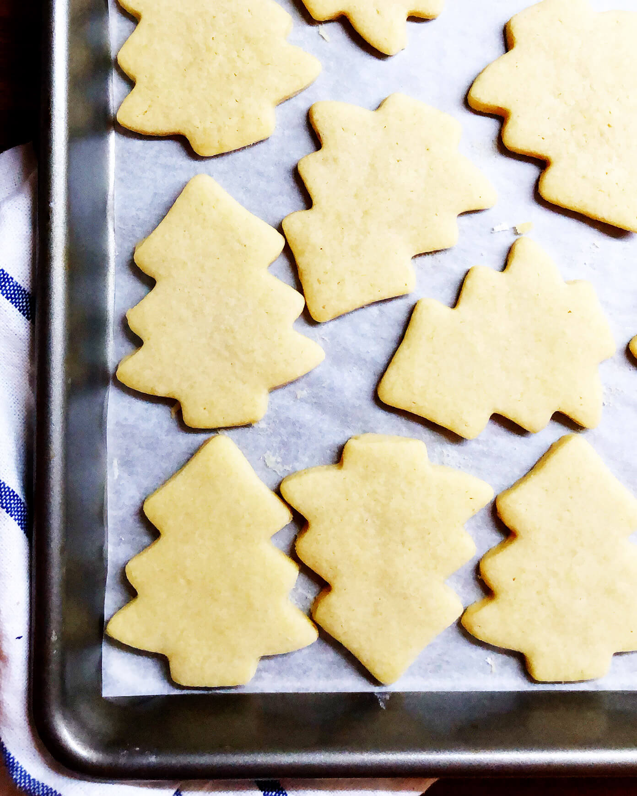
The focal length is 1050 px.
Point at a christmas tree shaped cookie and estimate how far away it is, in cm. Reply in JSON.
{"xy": [214, 575], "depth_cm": 37.7}
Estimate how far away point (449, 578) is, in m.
0.389
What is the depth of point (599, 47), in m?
0.388
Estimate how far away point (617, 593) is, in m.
0.379
